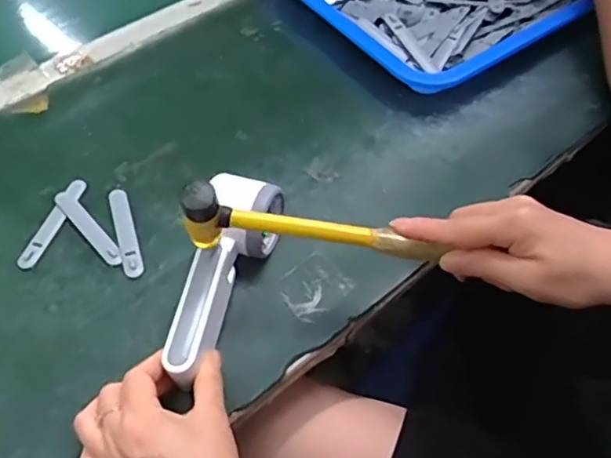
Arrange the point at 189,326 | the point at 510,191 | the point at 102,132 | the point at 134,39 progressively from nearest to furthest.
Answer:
1. the point at 189,326
2. the point at 510,191
3. the point at 102,132
4. the point at 134,39

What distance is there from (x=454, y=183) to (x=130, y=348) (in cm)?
30.2

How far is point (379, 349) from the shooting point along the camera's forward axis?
89.3 centimetres

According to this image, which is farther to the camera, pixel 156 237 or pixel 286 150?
pixel 286 150

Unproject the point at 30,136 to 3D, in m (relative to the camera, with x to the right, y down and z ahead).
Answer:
(-0.262, -0.088, 0.573)

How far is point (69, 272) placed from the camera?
48.3 centimetres

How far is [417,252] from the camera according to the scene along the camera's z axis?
15.71 inches

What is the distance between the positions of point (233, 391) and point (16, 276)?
0.679 feet

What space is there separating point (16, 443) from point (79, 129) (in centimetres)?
30.4

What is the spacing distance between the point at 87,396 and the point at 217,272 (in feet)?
0.408

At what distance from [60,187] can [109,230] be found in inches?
2.77

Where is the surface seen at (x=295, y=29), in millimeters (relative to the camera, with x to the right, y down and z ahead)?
(-11, -224, 676)

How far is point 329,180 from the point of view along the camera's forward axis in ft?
1.780

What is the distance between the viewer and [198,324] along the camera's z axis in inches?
16.17

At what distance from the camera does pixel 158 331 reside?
0.451 m

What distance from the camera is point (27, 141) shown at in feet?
1.866

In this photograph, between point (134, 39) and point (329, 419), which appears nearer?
point (329, 419)

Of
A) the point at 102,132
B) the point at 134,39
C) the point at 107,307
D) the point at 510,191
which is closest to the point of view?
the point at 107,307

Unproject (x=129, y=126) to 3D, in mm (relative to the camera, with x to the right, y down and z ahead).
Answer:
(-173, -101, 591)

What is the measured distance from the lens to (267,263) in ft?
1.595

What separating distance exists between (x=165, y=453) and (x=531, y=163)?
394 mm

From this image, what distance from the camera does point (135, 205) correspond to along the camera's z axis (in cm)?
52.3

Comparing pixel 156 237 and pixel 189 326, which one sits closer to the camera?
pixel 189 326
